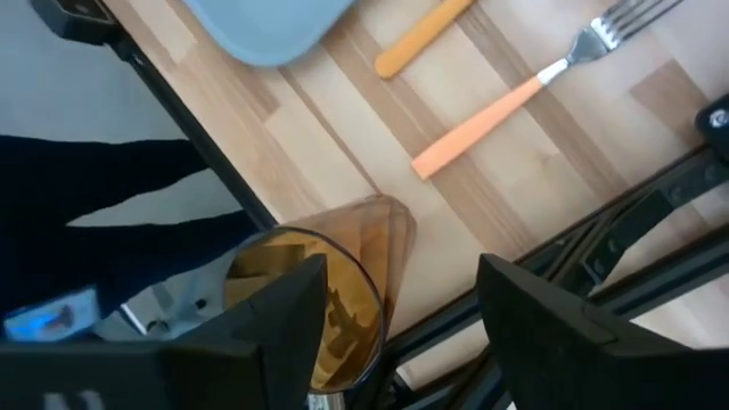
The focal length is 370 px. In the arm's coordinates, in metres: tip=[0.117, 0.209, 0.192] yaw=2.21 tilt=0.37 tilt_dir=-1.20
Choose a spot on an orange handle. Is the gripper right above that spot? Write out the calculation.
Orange handle: at (457, 141)
Where the gripper would land: (470, 168)
Offset right in the picture ≈ -0.010 m
Offset up in the picture ≈ 0.021 m
Picture right, in the arm's axes = (cos(yaw), sin(yaw)) = (cos(2.21), sin(2.21)) = (-0.597, 0.803)
Picture up, in the arm's axes = (-sin(yaw), cos(yaw)) = (-0.803, -0.597)
Move = offset right × picture right + offset up × picture up = -0.010 × (-0.597, 0.803) + 0.021 × (-0.803, -0.597) = (-0.011, -0.021) m
New position = tip + move = (0.117, 0.209) + (-0.011, -0.021) = (0.106, 0.188) m
Length of the move = √((-0.011)² + (-0.021)²) = 0.024 m
Lined up (within 0.02 m)? 0.024 ≥ 0.02, so no
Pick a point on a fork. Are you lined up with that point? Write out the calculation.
Fork: at (611, 29)
Where the gripper would land: (470, 168)
Offset right in the picture ≈ 0.086 m
Offset up in the picture ≈ 0.098 m
Picture right, in the arm's axes = (cos(yaw), sin(yaw)) = (cos(2.21), sin(2.21)) = (-0.597, 0.803)
Picture up, in the arm's axes = (-sin(yaw), cos(yaw)) = (-0.803, -0.597)
Move = offset right × picture right + offset up × picture up = 0.086 × (-0.597, 0.803) + 0.098 × (-0.803, -0.597) = (-0.130, 0.011) m
New position = tip + move = (0.117, 0.209) + (-0.130, 0.011) = (-0.013, 0.220) m
Length of the move = √((-0.130)² + 0.011²) = 0.130 m
Lined up (within 0.02 m)? 0.130 ≥ 0.02, so no
